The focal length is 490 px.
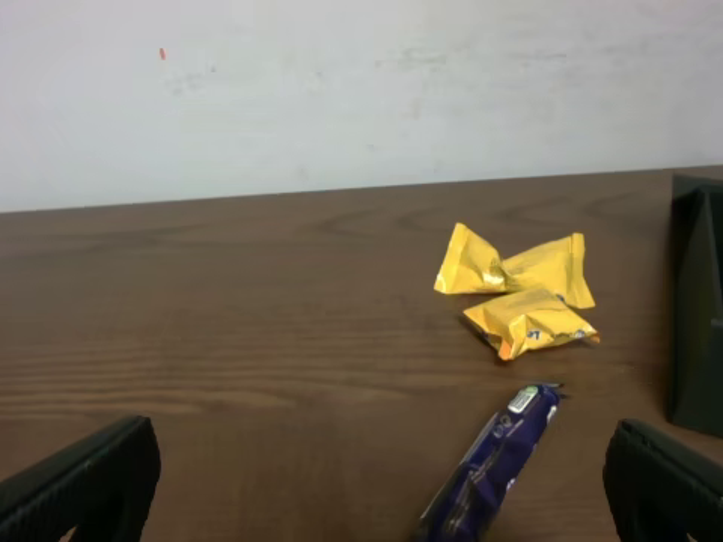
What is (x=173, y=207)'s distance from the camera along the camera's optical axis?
1.933 ft

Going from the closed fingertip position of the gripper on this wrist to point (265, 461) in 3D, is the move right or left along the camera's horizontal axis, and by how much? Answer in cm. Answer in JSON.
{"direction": "left", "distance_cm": 5.7}

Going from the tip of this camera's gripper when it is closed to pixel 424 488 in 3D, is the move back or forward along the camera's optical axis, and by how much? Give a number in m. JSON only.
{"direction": "forward", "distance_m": 0.164}

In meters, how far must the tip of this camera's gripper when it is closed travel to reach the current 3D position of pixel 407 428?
0.210

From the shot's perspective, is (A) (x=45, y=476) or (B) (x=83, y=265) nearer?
(A) (x=45, y=476)

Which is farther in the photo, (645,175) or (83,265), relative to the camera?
(645,175)

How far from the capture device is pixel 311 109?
564 millimetres

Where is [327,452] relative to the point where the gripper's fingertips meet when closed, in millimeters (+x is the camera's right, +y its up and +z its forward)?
(-21, -71, 188)

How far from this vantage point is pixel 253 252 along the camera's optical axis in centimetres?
48.6

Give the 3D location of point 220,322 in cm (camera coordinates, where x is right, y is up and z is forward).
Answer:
(-11.2, -4.1, 39.3)

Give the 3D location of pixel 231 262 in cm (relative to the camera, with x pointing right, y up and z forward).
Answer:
(-12.4, 0.8, 47.2)

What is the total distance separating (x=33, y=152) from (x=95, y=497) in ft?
2.104

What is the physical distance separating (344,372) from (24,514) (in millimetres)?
278

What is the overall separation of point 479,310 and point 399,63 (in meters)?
0.322

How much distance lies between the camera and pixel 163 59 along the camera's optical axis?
0.536 meters

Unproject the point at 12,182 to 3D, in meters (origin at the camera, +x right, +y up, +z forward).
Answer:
(-0.428, 0.108, 0.608)

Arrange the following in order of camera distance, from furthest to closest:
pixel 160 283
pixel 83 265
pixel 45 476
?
pixel 83 265 > pixel 160 283 > pixel 45 476

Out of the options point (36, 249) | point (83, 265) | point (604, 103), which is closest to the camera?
point (83, 265)

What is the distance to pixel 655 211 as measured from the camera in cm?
50.8

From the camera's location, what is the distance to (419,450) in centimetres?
28.0

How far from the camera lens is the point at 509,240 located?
18.69 inches

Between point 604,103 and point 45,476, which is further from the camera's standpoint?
point 604,103

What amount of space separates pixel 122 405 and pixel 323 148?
0.372 meters

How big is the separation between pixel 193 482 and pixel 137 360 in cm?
12.5

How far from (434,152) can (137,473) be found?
54.9cm

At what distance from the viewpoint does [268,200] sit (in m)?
0.586

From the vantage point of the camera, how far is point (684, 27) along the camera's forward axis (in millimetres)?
519
